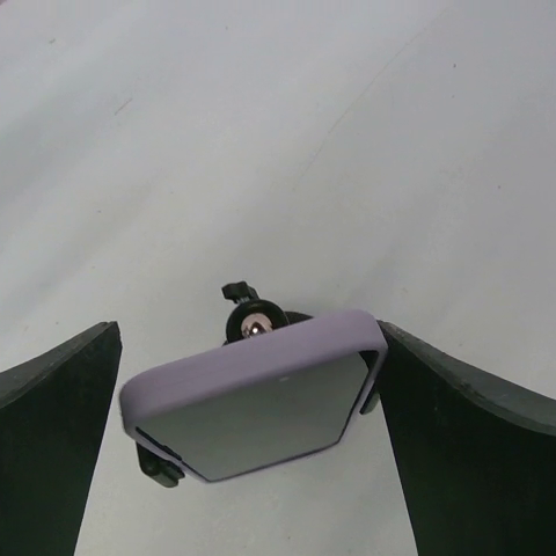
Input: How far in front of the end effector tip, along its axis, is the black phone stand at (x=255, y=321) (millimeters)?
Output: 25 millimetres.
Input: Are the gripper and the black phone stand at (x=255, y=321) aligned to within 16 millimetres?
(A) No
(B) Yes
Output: (A) No
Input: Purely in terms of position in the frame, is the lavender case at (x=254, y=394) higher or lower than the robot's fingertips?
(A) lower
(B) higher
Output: (A) lower
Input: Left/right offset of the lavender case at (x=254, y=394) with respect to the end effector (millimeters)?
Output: Right: 3 millimetres.
